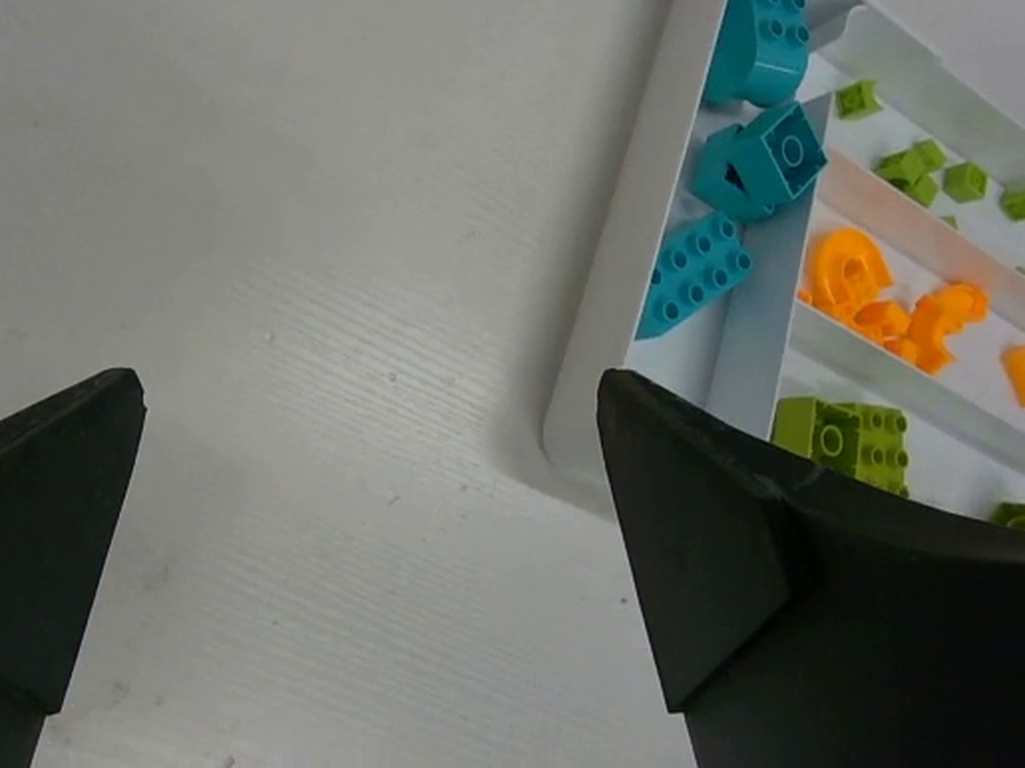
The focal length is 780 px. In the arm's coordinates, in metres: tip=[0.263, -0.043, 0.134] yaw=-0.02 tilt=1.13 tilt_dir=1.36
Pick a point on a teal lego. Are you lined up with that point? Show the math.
Teal lego: pixel (761, 42)
Spot straight below the gripper: (250, 422)
Gap right in the picture ≈ 0.206 m
Gap up in the picture ≈ 0.164 m
Picture right, in the arm's axes = (cos(yaw), sin(yaw)) = (cos(-0.02), sin(-0.02)) = (1.000, -0.020)
Picture up, in the arm's axes = (-sin(yaw), cos(yaw)) = (0.020, 1.000)
Move = gap right × picture right + gap up × picture up = 0.206 × (1.000, -0.020) + 0.164 × (0.020, 1.000) = (0.209, 0.160) m
Goal = tip + move = (0.263, -0.043) + (0.209, 0.160) = (0.472, 0.117) m
Distance to move = √(0.209² + 0.160²) = 0.263 m
Lined up (within 0.02 m)? 0.263 ≥ 0.02, so no
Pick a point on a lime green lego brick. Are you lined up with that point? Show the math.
Lime green lego brick: pixel (966, 182)
Spot straight below the gripper: (250, 422)
Gap right in the picture ≈ 0.379 m
Gap up in the picture ≈ 0.135 m
Picture right, in the arm's axes = (cos(yaw), sin(yaw)) = (cos(-0.02), sin(-0.02)) = (1.000, -0.020)
Picture up, in the arm's axes = (-sin(yaw), cos(yaw)) = (0.020, 1.000)
Move = gap right × picture right + gap up × picture up = 0.379 × (1.000, -0.020) + 0.135 × (0.020, 1.000) = (0.382, 0.127) m
Goal = tip + move = (0.263, -0.043) + (0.382, 0.127) = (0.645, 0.084) m
Distance to move = √(0.382² + 0.127²) = 0.403 m
Lined up (within 0.02 m)? 0.403 ≥ 0.02, so no
